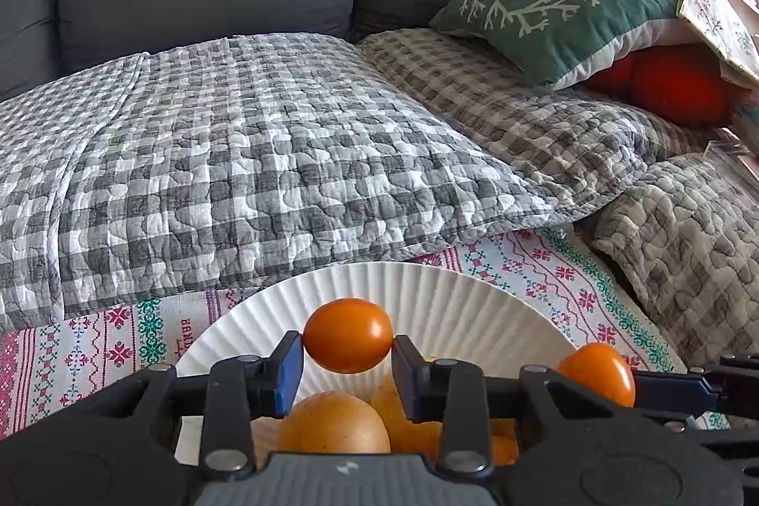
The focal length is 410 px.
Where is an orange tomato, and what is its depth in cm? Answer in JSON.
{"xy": [348, 335], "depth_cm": 14.5}
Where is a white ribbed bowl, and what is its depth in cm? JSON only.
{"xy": [441, 296], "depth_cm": 21.4}
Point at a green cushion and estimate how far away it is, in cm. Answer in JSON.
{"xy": [566, 7], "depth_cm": 32.4}
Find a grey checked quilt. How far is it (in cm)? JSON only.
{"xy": [228, 160], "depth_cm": 27.9}
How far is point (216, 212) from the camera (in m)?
0.258
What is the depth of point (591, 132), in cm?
30.4
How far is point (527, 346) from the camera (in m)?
0.190
